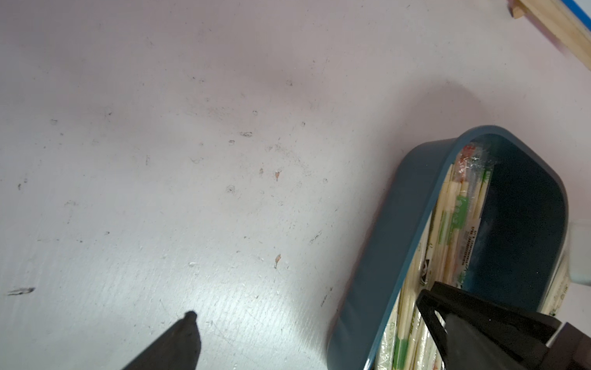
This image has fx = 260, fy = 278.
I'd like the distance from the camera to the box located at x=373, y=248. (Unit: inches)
8.3 inches

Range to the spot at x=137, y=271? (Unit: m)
0.179 meters

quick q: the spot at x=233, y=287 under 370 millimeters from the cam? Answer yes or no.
yes

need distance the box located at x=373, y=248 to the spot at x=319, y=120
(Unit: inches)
4.2 inches

